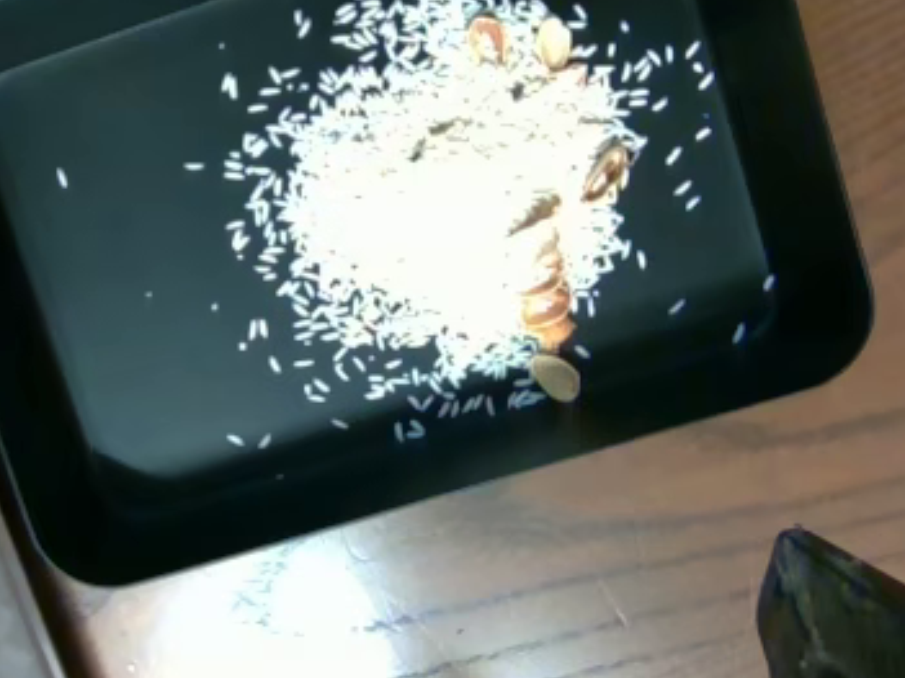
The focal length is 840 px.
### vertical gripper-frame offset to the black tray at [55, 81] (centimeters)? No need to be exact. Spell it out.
Up: two centimetres.

